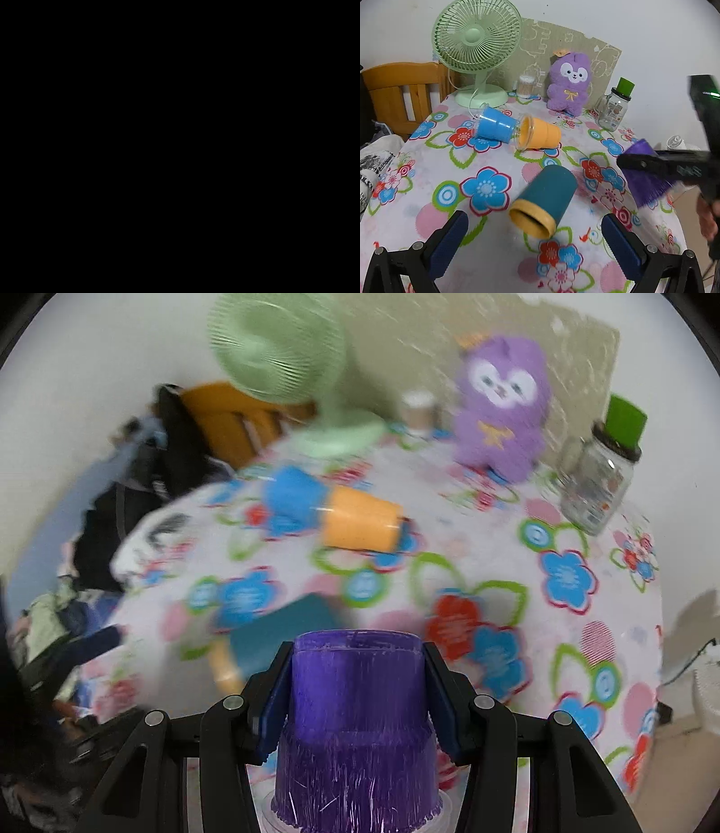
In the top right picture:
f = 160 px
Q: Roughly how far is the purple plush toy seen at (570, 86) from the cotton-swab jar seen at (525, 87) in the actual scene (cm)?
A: 15.1
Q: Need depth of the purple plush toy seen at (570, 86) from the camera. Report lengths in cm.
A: 47.3
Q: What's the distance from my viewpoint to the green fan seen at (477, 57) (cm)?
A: 31.5
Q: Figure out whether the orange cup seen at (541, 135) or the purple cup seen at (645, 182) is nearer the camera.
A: purple cup
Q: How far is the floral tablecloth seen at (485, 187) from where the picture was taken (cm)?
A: 24.7
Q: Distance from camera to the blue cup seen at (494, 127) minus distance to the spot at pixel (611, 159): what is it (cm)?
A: -8.9
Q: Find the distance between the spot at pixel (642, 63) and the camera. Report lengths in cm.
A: 49.0
